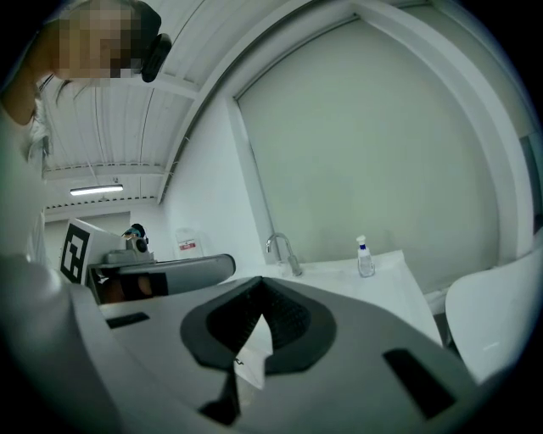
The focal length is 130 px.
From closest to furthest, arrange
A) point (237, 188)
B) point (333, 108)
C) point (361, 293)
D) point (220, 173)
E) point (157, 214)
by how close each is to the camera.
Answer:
point (361, 293)
point (333, 108)
point (237, 188)
point (220, 173)
point (157, 214)

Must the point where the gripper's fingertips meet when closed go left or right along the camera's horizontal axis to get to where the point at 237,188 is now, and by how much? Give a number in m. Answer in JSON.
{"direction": "left", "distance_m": 0.222}

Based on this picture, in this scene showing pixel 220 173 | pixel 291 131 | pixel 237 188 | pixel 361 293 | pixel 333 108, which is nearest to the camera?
pixel 361 293

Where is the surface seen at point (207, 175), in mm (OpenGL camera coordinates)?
(-629, 433, -1216)

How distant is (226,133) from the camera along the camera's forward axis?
98.6cm

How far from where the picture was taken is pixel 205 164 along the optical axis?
1.231 metres

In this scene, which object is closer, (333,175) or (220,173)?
(333,175)

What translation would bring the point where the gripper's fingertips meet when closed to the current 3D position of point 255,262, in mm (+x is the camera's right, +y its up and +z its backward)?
(-87, -275, -795)

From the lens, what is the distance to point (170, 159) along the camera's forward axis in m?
1.895

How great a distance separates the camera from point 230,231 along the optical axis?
1.043 meters

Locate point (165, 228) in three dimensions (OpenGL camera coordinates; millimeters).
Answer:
(-2721, -297, -2843)

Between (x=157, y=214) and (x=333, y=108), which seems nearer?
(x=333, y=108)

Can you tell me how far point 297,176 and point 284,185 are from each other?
10.4 centimetres

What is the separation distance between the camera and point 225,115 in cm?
98.8

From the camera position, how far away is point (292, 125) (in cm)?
74.7

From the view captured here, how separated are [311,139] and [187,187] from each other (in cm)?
163.5

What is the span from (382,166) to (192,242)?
187.6 centimetres

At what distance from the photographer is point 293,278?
1.955 feet

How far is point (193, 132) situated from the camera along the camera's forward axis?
1447 millimetres

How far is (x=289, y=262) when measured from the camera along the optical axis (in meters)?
0.620

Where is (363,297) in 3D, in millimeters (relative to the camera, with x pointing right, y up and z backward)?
(292, -247, -306)

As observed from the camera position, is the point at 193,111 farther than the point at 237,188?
Yes

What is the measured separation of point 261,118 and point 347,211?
94.6cm

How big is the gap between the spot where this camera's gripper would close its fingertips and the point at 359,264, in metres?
0.459

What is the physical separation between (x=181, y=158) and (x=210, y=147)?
1.013m

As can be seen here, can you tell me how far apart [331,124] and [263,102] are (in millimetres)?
646

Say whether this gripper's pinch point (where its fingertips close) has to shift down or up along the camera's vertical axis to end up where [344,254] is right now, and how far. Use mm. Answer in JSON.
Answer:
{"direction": "down", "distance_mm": 155}
